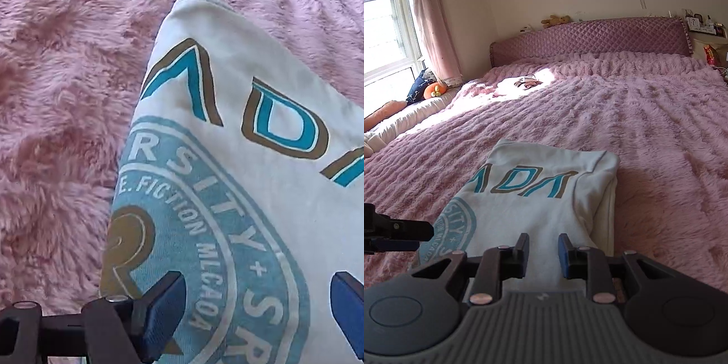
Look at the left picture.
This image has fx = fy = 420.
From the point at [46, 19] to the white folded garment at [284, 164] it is 20.9 centimetres.
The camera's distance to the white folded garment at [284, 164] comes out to 27.1 centimetres.
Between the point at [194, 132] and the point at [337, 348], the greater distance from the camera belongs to the point at [194, 132].
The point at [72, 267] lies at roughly 20.2 centimetres from the camera.
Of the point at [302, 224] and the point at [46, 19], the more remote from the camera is the point at [46, 19].
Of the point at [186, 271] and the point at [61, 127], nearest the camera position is the point at [186, 271].
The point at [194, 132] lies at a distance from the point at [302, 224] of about 8.4 centimetres.
